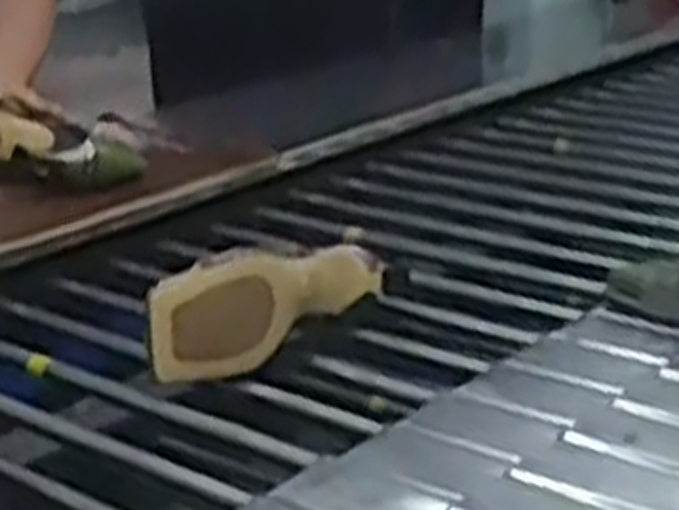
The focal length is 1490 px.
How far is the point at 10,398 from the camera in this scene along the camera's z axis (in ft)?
3.333

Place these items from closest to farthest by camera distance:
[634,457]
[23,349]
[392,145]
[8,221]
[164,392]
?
[634,457], [164,392], [23,349], [8,221], [392,145]

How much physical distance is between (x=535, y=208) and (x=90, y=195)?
44.9cm

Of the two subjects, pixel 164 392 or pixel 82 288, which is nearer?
pixel 164 392

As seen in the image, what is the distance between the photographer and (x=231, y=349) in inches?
41.12

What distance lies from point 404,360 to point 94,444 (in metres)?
0.246

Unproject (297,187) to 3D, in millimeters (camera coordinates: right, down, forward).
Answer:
(-44, -71, 1574)

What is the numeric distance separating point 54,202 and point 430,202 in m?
0.395

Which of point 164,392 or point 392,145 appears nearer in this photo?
point 164,392

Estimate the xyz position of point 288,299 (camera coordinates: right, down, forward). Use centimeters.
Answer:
(-3.7, 3.2, 108.4)

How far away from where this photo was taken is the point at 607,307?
3.811 feet

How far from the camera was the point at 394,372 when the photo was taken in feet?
3.508

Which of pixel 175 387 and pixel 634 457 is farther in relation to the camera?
pixel 175 387

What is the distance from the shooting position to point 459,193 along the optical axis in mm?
1561

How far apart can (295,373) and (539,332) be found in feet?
0.633

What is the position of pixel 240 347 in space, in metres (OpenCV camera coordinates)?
(-0.070, 0.065, 1.047)

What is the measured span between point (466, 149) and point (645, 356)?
2.141ft

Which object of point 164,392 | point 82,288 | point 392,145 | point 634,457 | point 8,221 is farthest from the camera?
point 392,145

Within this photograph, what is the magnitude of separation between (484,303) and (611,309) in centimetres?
10.4

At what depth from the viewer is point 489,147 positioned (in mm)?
1704

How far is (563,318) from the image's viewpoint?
1.154 metres

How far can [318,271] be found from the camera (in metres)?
1.109

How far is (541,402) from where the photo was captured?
3.340 feet
